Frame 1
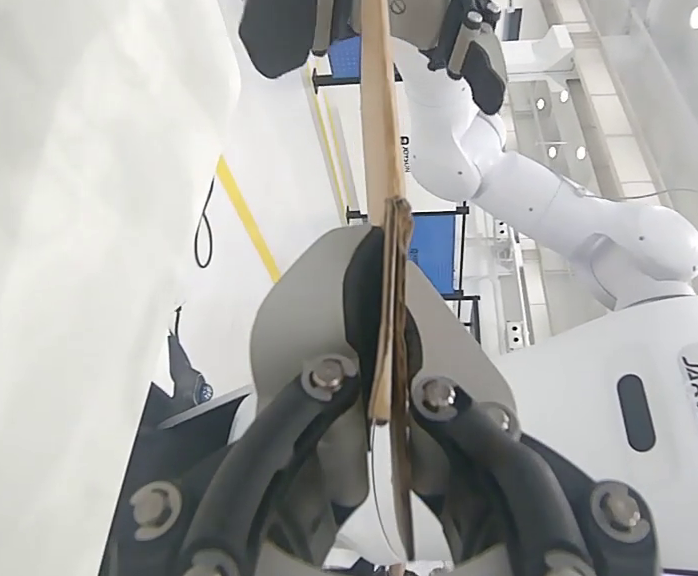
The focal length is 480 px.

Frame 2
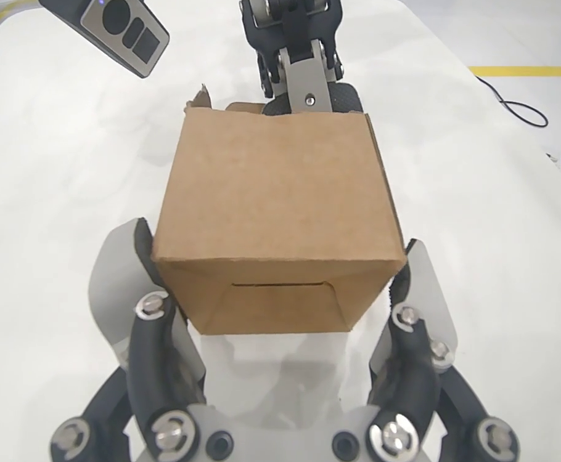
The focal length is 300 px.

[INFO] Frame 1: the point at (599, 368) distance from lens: 445 mm.
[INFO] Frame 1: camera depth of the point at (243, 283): 2218 mm.
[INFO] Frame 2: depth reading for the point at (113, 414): 74 mm.
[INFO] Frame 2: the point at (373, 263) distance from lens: 94 mm.
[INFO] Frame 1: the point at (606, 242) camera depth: 587 mm.
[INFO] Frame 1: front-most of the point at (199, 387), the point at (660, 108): The point at (199, 387).
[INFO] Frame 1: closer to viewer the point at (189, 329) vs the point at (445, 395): The point at (445, 395).
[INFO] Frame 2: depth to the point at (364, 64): 329 mm.
